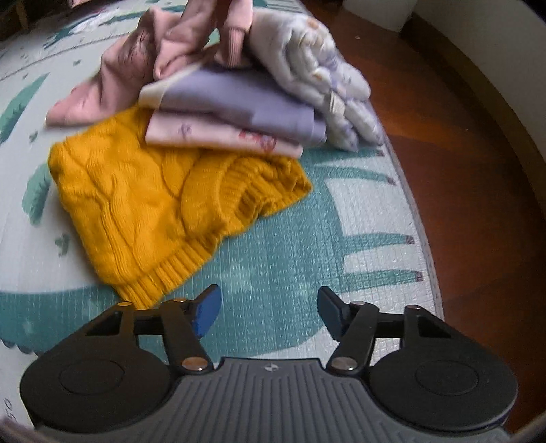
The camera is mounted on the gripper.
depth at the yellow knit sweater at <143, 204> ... 0.180 m
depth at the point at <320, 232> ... 0.230 m
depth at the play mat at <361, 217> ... 0.245 m
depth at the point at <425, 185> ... 0.295 m
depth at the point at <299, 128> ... 0.204 m
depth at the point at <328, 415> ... 0.040 m
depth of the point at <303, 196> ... 0.243 m
